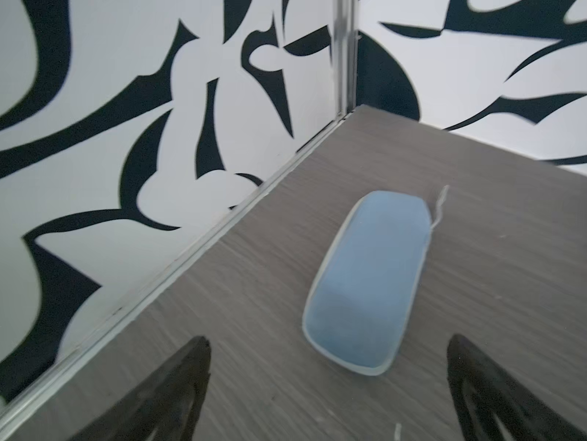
Could you tell me the width of the blue case at column 368, row 283 (inches)? 3.3 inches.
What distance is the blue case at column 368, row 283 from the camera at (inches)? 8.2 inches.
Roughly how long would you say the blue case at column 368, row 283 is (inches)? 6.7 inches.
